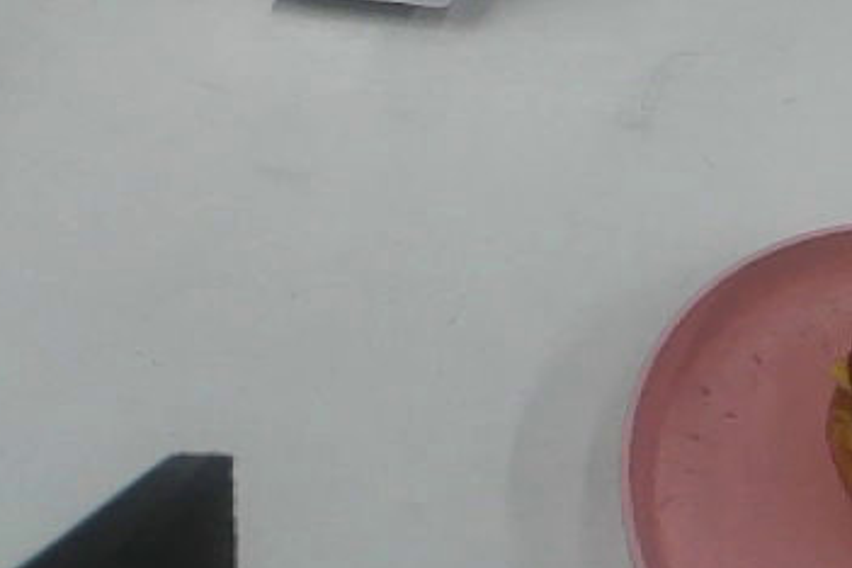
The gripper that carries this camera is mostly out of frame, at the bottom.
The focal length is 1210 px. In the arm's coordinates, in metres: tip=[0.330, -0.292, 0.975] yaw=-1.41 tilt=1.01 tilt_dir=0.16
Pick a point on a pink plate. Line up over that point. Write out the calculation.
Pink plate: at (741, 491)
Where the gripper would land: below the image
Offset right in the image ≈ 0.060 m
Offset up in the image ≈ 0.114 m
Image right, in the arm's axes = (cos(yaw), sin(yaw)) = (cos(-1.41), sin(-1.41)) = (0.160, -0.987)
Image up, in the arm's axes = (-sin(yaw), cos(yaw)) = (0.987, 0.160)
Move = offset right * image right + offset up * image up = 0.060 * (0.160, -0.987) + 0.114 * (0.987, 0.160) = (0.122, -0.041) m
New position = tip + move = (0.330, -0.292) + (0.122, -0.041) = (0.452, -0.333) m
Distance to move = sqrt(0.122^2 + (-0.041)^2) = 0.129 m
Lined up before moving (within 0.02 m)? 0.129 >= 0.02, so no
